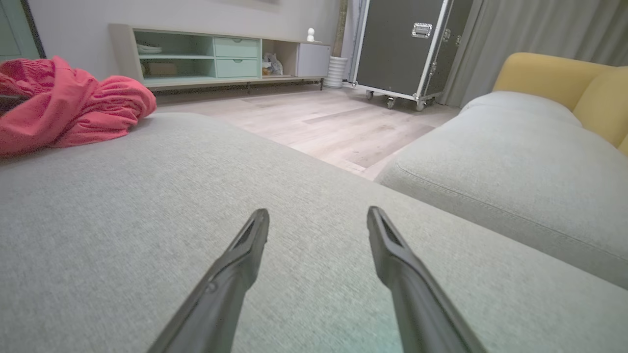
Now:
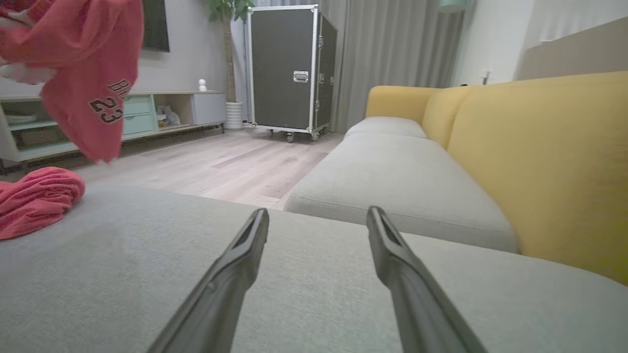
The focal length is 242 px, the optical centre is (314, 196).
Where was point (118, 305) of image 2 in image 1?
[107, 276]
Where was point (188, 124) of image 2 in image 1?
[290, 75]
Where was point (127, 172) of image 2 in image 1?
[227, 113]
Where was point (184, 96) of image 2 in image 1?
[291, 45]
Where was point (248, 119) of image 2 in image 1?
[349, 78]
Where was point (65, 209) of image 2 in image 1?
[130, 125]
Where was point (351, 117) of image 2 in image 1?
[472, 89]
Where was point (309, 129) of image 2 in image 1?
[416, 96]
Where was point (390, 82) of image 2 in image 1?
[538, 49]
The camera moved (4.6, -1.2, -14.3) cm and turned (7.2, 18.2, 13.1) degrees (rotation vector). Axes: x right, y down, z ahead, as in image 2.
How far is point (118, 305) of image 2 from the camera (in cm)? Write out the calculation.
Same point in image 1: (107, 276)
Lens distortion: small
With the camera's turn undone = (107, 276) rotated by (-7.2, -18.2, -13.1) degrees = (-68, 443)
Shift in x = -68 - 118 = -186 px
Pixels from centre = -68 - 314 = -382 px
Depth = (focal length * move right - pixels from centre * move ahead) / shift = (242 * 4.6 - (-382) * (-14.3)) / (-186) = (1113.2 - 5462.6) / (-186) = -4349.4 / (-186) = 23.4 cm
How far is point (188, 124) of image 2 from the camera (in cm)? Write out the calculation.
Same point in image 1: (290, 75)
Lens distortion: small
With the camera's turn undone = (290, 75) rotated by (-7.2, -18.2, -13.1) degrees = (185, 119)
Shift in y = 119 - 124 = -5 px, too small to triangulate
Depth: about 257.2 cm
